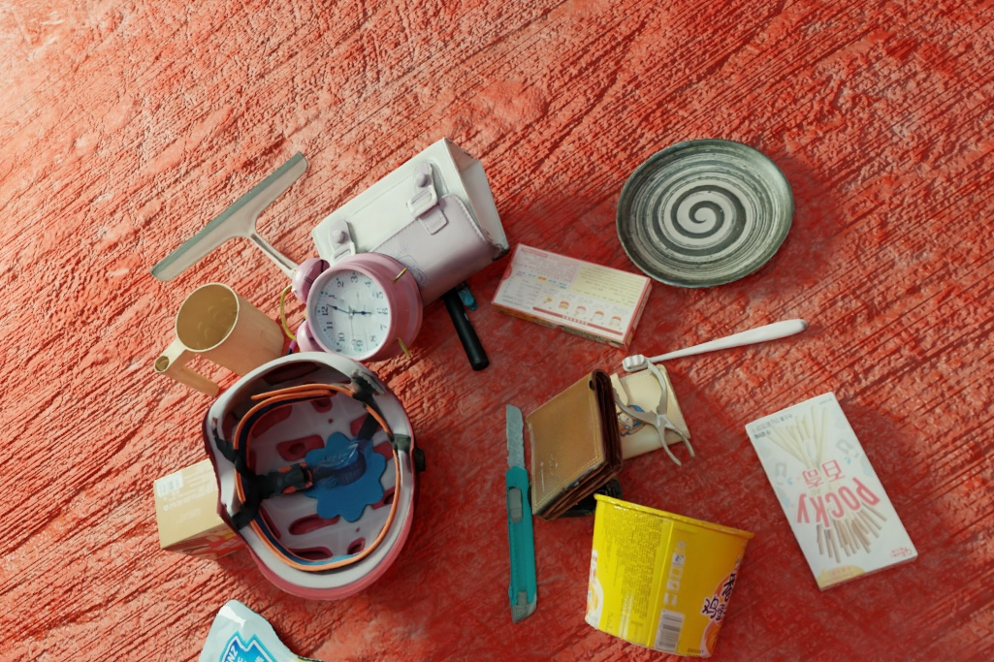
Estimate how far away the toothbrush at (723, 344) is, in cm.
87.7
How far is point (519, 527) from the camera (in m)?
0.88
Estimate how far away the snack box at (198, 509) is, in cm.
95.8
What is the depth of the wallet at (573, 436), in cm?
82.1
